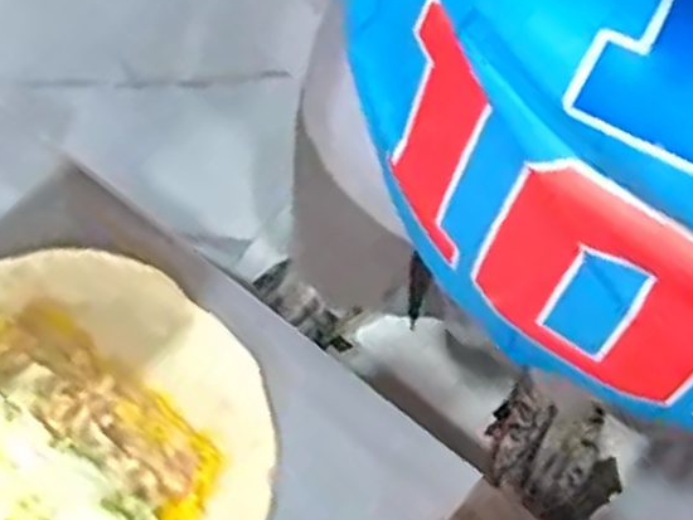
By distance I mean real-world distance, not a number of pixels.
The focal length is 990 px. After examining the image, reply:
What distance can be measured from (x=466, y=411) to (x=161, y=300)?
871 mm

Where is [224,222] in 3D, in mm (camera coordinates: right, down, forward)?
(-177, -55, 1460)

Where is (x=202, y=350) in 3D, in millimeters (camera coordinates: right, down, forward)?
(-84, 53, 586)

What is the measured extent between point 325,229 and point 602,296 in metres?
0.47

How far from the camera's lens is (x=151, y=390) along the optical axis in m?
0.58

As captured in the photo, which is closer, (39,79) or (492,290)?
(492,290)

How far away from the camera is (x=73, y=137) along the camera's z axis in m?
1.46

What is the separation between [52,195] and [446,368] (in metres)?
0.88

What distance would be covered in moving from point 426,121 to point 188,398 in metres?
0.30

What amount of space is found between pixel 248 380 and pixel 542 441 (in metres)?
0.81

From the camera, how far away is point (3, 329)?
0.59m

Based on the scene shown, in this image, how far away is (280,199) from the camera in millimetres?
1479

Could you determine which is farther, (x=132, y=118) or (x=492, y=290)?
(x=132, y=118)

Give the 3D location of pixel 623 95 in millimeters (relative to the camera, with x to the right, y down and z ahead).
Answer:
(70, -41, 247)

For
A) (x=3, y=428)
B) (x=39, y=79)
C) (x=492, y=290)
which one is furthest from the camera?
(x=39, y=79)

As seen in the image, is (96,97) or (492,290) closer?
(492,290)

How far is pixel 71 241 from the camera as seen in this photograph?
61.6cm

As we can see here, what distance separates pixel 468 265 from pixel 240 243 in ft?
3.63

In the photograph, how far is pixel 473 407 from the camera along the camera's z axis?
4.577 ft

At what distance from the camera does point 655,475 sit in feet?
4.50

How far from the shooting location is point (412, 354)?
141.7cm

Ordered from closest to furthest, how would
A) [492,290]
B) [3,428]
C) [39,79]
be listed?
[492,290] < [3,428] < [39,79]

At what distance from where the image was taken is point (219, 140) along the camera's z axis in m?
1.50
